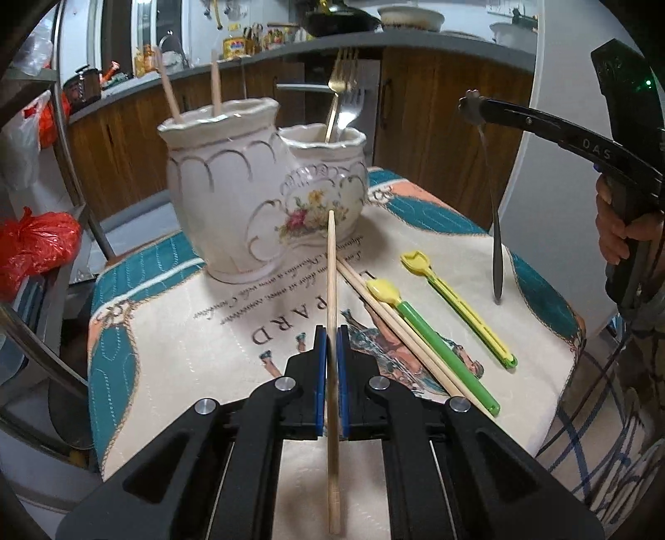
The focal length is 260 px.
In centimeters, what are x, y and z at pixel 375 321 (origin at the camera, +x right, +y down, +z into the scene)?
(3.4, 3.6, 18.1)

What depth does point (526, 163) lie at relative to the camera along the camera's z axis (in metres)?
0.294

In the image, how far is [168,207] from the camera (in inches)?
50.97

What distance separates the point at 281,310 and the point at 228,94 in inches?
60.92

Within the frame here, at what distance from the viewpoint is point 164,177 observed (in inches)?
48.02

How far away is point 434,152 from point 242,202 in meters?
0.565

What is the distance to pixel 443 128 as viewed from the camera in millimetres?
488

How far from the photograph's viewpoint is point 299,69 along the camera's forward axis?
0.763 m

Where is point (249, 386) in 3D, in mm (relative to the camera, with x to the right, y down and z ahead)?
(-49, 71, 142)

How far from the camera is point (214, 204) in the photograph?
14.2 centimetres

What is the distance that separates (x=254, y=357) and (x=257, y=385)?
0.78 inches

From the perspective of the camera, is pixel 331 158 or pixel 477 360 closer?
pixel 477 360

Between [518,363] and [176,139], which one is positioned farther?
[518,363]

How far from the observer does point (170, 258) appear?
218 millimetres

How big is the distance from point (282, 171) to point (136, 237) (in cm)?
139.1

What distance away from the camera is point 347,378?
8.4 centimetres

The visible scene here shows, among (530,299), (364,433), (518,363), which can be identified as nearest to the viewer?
(364,433)
